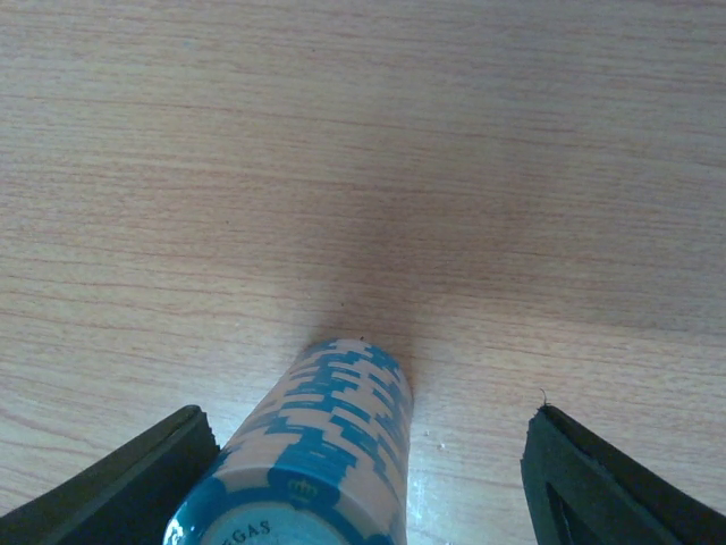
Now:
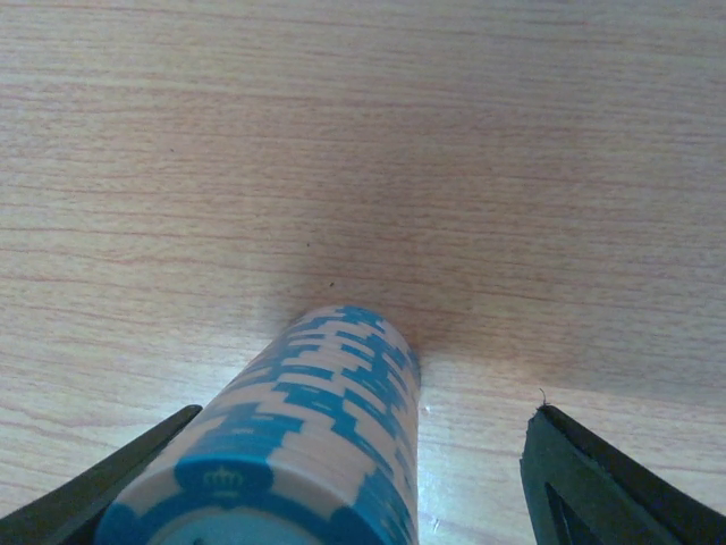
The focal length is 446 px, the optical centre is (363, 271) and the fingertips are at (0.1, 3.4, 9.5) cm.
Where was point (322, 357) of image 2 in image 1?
[361, 398]
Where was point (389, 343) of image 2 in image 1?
[402, 392]
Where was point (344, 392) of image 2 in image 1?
[377, 436]
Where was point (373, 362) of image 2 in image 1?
[393, 411]
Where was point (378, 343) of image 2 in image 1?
[396, 392]
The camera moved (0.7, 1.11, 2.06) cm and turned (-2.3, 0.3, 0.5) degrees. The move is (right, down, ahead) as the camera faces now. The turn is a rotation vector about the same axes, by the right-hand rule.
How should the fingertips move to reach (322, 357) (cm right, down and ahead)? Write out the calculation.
In image 1: (361, 398)
Lens distortion: small
Corrected for the turn = (361, 398) rotated by (2.3, -0.3, -0.5) degrees = (360, 379)
Disparity in x = 360 - 322 = 38 px
Pixels from centre = 360 - 363 = -3 px
Depth = (focal length * move right - pixels from centre * move ahead) / disparity = (446 * 0.7 - (-3) * 2.06) / 38 = (312.2 - (-6.18)) / 38 = 318.38 / 38 = 8.4 cm
Right of the camera = (x - centre x) * depth / focal length = (322 - 363) * 8.4 / 446 = -0.8 cm
Down from the camera = (y - centre y) * depth / focal length = (357 - 271) * 8.4 / 446 = 1.6 cm
From the fingertips = (right, down, depth) - fingertips = (-0.8, 1.6, 8.4) - (0.1, 3.4, 9.5) = (-0.9, -1.8, -1.1) cm
Between the fingers? no
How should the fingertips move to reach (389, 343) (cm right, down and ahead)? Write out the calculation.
In image 1: (402, 392)
Lens distortion: small
Corrected for the turn = (402, 392) rotated by (2.3, -0.3, -0.5) degrees = (400, 373)
Disparity in y = 373 - 343 = 30 px
Pixels from centre = 373 - 271 = 102 px
Depth = (focal length * move down - pixels from centre * move ahead) / disparity = (446 * 1.11 - 102 * 2.06) / 30 = (495.06 - 210.12) / 30 = 284.94 / 30 = 9.5 cm
Right of the camera = (x - centre x) * depth / focal length = (389 - 363) * 9.5 / 446 = 0.6 cm
Down from the camera = (y - centre y) * depth / focal length = (343 - 271) * 9.5 / 446 = 1.5 cm
From the fingertips = (right, down, depth) - fingertips = (0.6, 1.5, 9.5) - (0.1, 3.4, 9.5) = (0.5, -1.9, 0.0) cm
Between the fingers? maybe
